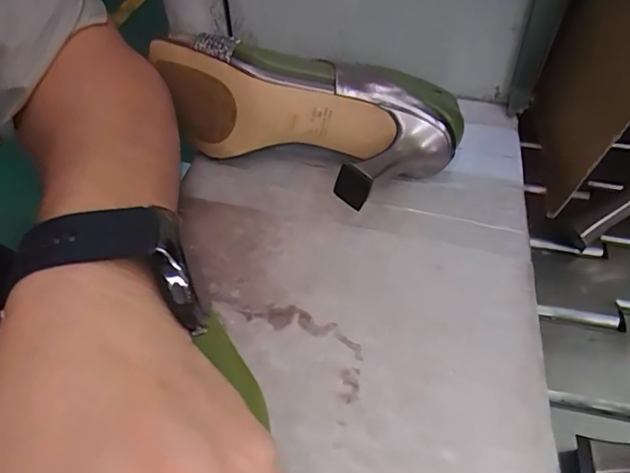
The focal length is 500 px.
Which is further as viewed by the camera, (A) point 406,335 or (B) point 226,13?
(B) point 226,13

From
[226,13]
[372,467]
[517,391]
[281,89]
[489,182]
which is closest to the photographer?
[372,467]

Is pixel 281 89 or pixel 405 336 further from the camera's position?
pixel 281 89

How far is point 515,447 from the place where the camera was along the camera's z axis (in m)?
0.235

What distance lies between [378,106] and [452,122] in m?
0.052

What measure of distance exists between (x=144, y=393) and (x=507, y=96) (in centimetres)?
37.8

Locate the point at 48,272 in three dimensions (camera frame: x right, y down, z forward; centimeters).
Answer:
(-8.9, 1.2, 16.7)

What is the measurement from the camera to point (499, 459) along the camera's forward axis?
0.761 ft

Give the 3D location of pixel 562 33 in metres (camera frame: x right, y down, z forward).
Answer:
(0.174, -0.143, 0.349)

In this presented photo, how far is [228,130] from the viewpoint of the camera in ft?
1.130

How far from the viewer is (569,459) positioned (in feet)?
0.944

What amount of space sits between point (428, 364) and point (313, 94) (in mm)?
181

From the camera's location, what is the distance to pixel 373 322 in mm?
282

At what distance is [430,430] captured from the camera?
24.1cm

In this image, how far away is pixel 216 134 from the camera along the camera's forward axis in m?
0.354

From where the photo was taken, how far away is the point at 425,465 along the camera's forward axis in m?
0.230

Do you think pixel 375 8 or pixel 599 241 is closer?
pixel 599 241

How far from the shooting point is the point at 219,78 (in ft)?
1.066

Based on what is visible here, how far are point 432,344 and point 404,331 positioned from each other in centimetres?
1.7

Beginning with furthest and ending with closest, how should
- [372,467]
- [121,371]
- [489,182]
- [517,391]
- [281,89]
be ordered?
[489,182]
[281,89]
[517,391]
[372,467]
[121,371]

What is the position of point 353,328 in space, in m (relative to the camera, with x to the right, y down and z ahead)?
(0.022, 0.052, 0.280)

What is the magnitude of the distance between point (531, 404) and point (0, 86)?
0.315m

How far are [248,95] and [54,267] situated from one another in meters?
0.190
